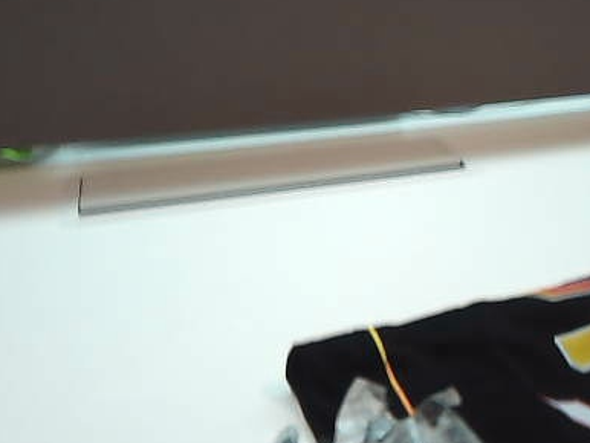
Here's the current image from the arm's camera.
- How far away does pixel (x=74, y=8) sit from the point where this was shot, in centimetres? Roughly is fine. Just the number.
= 66
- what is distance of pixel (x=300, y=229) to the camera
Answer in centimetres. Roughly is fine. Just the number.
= 58
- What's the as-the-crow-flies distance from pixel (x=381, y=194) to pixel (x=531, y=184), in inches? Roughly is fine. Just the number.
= 6
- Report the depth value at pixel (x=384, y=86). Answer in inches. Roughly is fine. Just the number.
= 30
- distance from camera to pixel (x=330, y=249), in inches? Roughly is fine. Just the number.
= 22
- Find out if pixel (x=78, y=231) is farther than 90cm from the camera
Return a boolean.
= false
